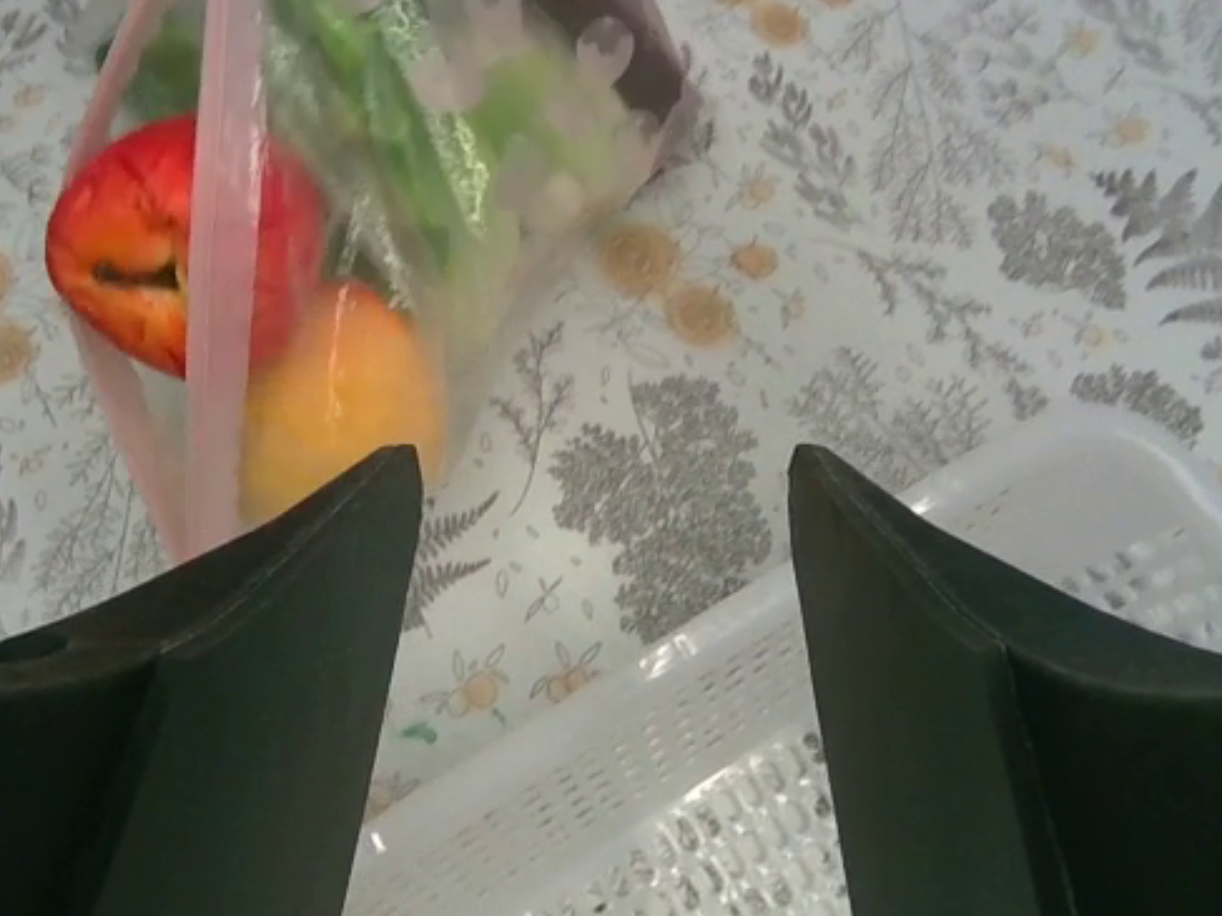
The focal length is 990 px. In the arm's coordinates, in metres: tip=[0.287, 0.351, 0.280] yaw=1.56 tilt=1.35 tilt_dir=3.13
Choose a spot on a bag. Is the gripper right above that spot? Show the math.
Bag: at (395, 79)
Where the gripper would land: (590, 702)
Gap right in the picture ≈ -0.059 m
Gap up in the picture ≈ 0.142 m
Picture right, in the arm's axes = (cos(yaw), sin(yaw)) = (cos(1.56), sin(1.56)) = (0.011, 1.000)
Picture up, in the arm's axes = (-sin(yaw), cos(yaw)) = (-1.000, 0.011)
Move = gap right × picture right + gap up × picture up = -0.059 × (0.011, 1.000) + 0.142 × (-1.000, 0.011) = (-0.143, -0.057) m
Target = tip + move = (0.287, 0.351) + (-0.143, -0.057) = (0.144, 0.294) m
Distance to move = √((-0.143)² + (-0.057)²) = 0.154 m
Lined up (within 0.02 m)? 0.154 ≥ 0.02, so no
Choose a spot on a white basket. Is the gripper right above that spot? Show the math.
White basket: at (663, 801)
Where the gripper would land: (590, 702)
Gap right in the picture ≈ 0.027 m
Gap up in the picture ≈ -0.034 m
Picture right, in the arm's axes = (cos(yaw), sin(yaw)) = (cos(1.56), sin(1.56)) = (0.011, 1.000)
Picture up, in the arm's axes = (-sin(yaw), cos(yaw)) = (-1.000, 0.011)
Move = gap right × picture right + gap up × picture up = 0.027 × (0.011, 1.000) + (-0.034) × (-1.000, 0.011) = (0.034, 0.027) m
Target = tip + move = (0.287, 0.351) + (0.034, 0.027) = (0.321, 0.378) m
Distance to move = √(0.034² + 0.027²) = 0.043 m
Lined up (within 0.02 m)? 0.043 ≥ 0.02, so no
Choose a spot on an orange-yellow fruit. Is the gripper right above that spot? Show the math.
Orange-yellow fruit: at (350, 392)
Where the gripper would land: (590, 702)
Gap right in the picture ≈ -0.068 m
Gap up in the picture ≈ 0.060 m
Picture right, in the arm's axes = (cos(yaw), sin(yaw)) = (cos(1.56), sin(1.56)) = (0.011, 1.000)
Picture up, in the arm's axes = (-sin(yaw), cos(yaw)) = (-1.000, 0.011)
Move = gap right × picture right + gap up × picture up = -0.068 × (0.011, 1.000) + 0.060 × (-1.000, 0.011) = (-0.061, -0.067) m
Target = tip + move = (0.287, 0.351) + (-0.061, -0.067) = (0.226, 0.284) m
Distance to move = √((-0.061)² + (-0.067)²) = 0.091 m
Lined up (within 0.02 m)? 0.091 ≥ 0.02, so no
